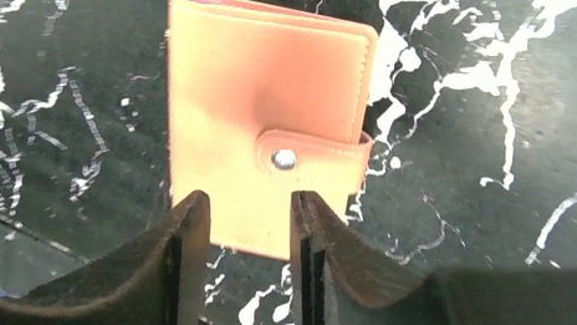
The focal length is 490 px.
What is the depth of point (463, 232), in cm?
20.5
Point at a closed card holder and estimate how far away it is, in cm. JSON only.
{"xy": [265, 140], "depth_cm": 18.2}
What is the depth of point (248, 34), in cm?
16.7
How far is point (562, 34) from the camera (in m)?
0.16
